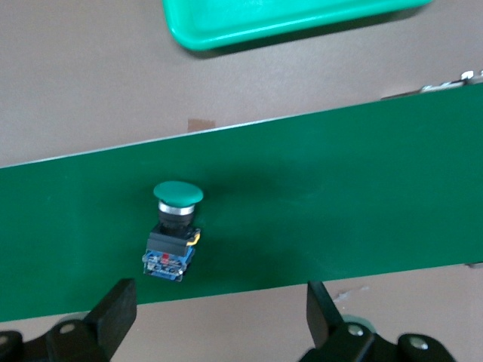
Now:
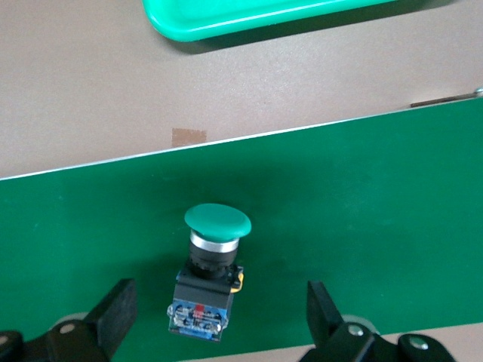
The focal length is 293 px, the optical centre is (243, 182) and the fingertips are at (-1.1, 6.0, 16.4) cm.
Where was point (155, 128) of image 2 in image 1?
[174, 119]
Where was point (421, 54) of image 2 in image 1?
[389, 57]
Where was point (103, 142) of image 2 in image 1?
[132, 130]
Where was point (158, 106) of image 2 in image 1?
[177, 101]
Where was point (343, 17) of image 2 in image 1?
[325, 29]
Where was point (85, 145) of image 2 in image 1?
[117, 133]
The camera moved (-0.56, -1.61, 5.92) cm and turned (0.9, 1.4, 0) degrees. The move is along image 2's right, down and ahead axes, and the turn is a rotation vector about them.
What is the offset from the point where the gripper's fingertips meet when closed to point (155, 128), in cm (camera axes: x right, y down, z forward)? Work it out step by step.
Same point in image 1: (174, 119)
Lens distortion: small
Corrected for the turn = (174, 119) rotated by (-0.9, -1.4, 0) degrees = (167, 123)
Disparity in x = 167 - 155 = 12 px
Pixels from centre = 167 - 243 = -76 px
Depth = (focal length × move right - pixels from centre × move ahead) / disparity = (293 × (-0.56) - (-76) × 5.92) / 12 = (-164.08 - (-449.92)) / 12 = 285.84 / 12 = 23.8 cm
Right of the camera = (x - centre x) × depth / focal length = (155 - 243) × 23.8 / 293 = -7.1 cm
Down from the camera = (y - centre y) × depth / focal length = (128 - 182) × 23.8 / 293 = -4.4 cm
From the fingertips = (right, down, depth) - fingertips = (-7.1, -4.4, 23.8) - (-1.1, 6.0, 16.4) = (-6.0, -10.4, 7.4) cm
Is that point where the fingertips would close? no
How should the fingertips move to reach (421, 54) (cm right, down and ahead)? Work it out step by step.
Same point in image 1: (389, 57)
Lens distortion: small
Corrected for the turn = (389, 57) rotated by (-0.9, -1.4, 0) degrees = (379, 64)
Disparity in x = 379 - 421 = -42 px
Pixels from centre = 379 - 243 = 136 px
Depth = (focal length × move right - pixels from centre × move ahead) / disparity = (293 × (-0.56) - 136 × 5.92) / (-42) = (-164.08 - 805.12) / (-42) = -969.2 / (-42) = 23.1 cm
Right of the camera ≈ 14.2 cm
Down from the camera ≈ -10.2 cm
From the fingertips = (right, down, depth) - fingertips = (14.2, -10.2, 23.1) - (-1.1, 6.0, 16.4) = (15.3, -16.2, 6.7) cm
Is that point where the fingertips would close? no
